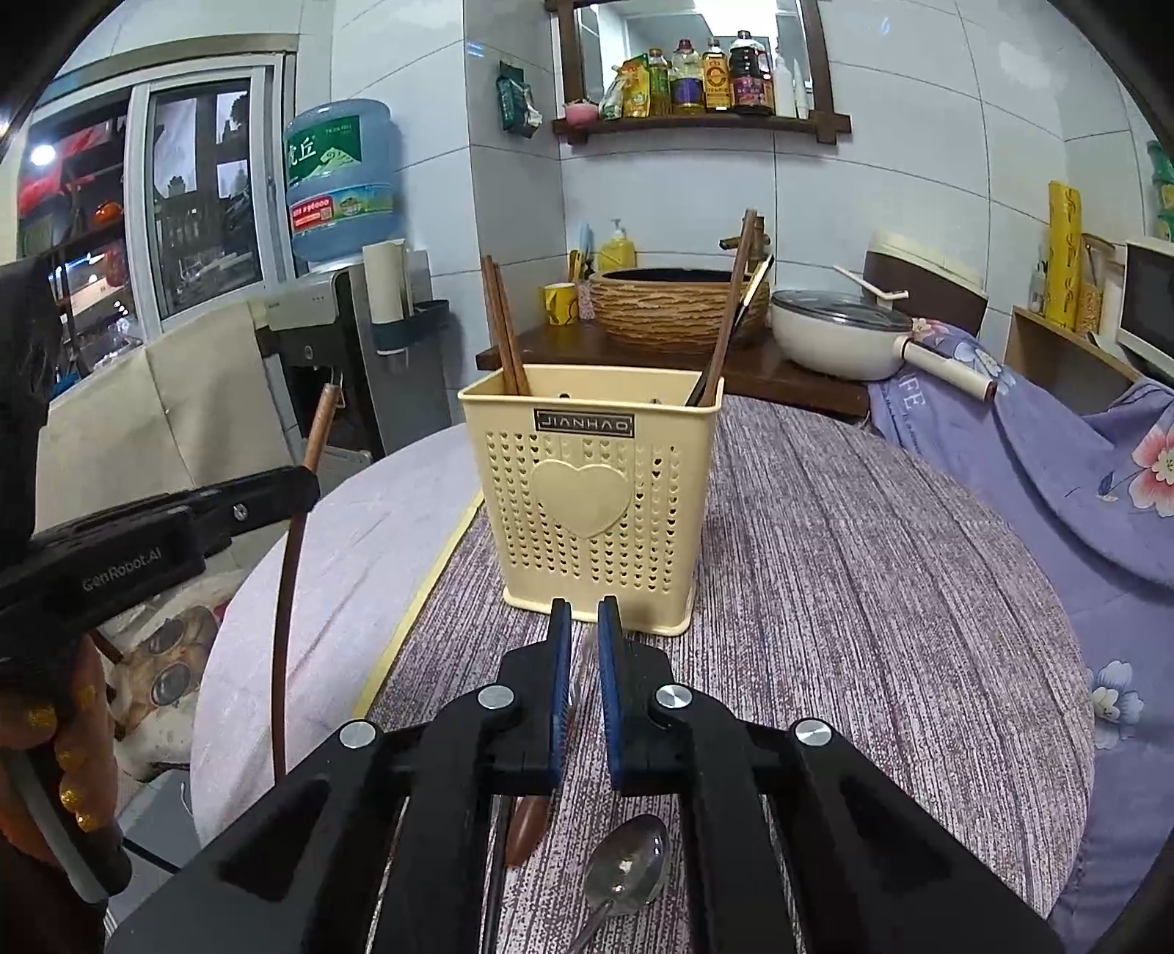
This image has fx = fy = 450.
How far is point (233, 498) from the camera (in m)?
0.113
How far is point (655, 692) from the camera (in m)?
0.079
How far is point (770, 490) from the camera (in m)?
0.422
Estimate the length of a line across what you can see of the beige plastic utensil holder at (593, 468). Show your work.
Real size ≈ 12.7 cm
Edges: (480, 475), (704, 507)
Size in pixels = √((704 - 480)² + (507 - 475)²) = 226 px
